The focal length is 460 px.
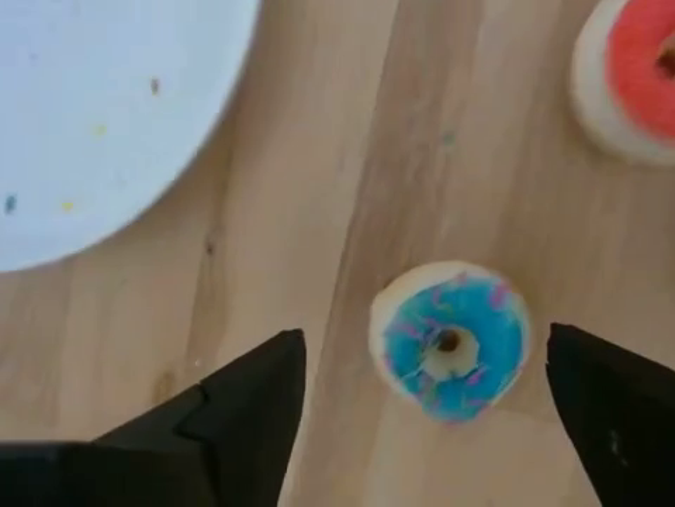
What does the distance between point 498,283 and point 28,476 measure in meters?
0.12

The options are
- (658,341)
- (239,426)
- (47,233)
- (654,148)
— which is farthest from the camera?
(47,233)

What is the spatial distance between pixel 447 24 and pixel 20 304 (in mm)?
185

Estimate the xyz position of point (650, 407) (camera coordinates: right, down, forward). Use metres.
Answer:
(0.049, 0.024, 0.066)

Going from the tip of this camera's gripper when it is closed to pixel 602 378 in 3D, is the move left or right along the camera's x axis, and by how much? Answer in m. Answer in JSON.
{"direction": "right", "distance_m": 0.028}

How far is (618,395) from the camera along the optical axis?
0.07 m

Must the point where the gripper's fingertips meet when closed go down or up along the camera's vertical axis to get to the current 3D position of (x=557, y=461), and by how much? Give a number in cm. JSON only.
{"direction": "down", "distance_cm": 5.3}

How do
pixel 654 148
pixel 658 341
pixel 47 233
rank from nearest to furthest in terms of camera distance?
pixel 654 148 < pixel 658 341 < pixel 47 233

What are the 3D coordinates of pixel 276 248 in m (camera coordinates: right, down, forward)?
(-0.021, -0.002, 0.160)

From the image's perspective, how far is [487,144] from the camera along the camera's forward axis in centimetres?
13.9

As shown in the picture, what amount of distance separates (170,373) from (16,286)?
68mm

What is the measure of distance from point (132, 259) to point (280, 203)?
60 mm

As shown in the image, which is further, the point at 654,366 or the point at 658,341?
the point at 658,341

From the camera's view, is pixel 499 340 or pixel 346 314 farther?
pixel 346 314

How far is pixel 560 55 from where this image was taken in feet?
0.43

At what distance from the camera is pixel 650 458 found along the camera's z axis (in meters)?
0.07

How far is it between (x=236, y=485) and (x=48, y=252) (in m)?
0.13

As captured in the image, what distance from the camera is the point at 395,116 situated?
0.14 m

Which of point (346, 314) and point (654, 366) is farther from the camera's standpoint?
point (346, 314)

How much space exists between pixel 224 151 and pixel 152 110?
0.02 meters

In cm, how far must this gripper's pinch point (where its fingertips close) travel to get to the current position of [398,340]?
2.9

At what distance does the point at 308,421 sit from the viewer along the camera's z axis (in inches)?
6.68

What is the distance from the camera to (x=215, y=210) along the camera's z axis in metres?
0.16

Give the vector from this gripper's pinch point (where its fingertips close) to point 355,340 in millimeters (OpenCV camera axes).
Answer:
(-14, 10, 52)

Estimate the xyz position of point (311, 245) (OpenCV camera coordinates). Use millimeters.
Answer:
(-8, -3, 157)

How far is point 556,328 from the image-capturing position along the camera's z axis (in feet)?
0.33

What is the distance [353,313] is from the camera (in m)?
0.16
